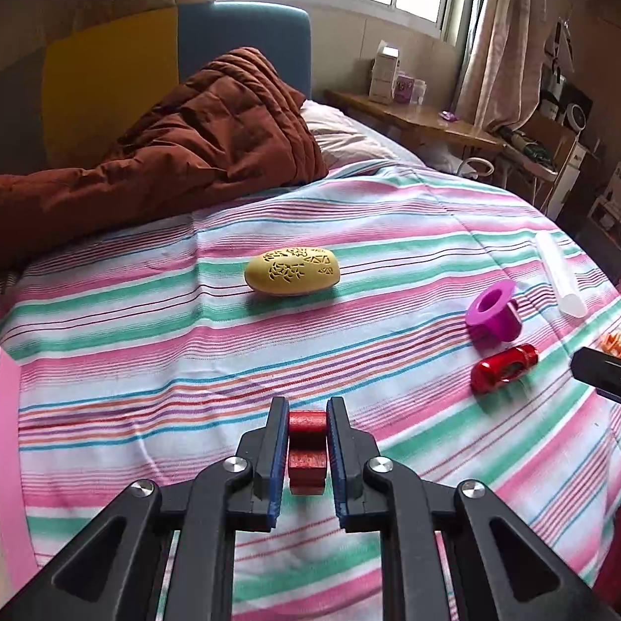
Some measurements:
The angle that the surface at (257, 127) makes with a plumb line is 60 deg.
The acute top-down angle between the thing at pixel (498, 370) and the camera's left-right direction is 15 deg.
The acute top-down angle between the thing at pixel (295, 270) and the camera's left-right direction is 13 deg.
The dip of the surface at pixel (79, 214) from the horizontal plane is 87 deg.
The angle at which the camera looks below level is 48 deg.
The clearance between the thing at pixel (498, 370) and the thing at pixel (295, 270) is 0.123 metres.
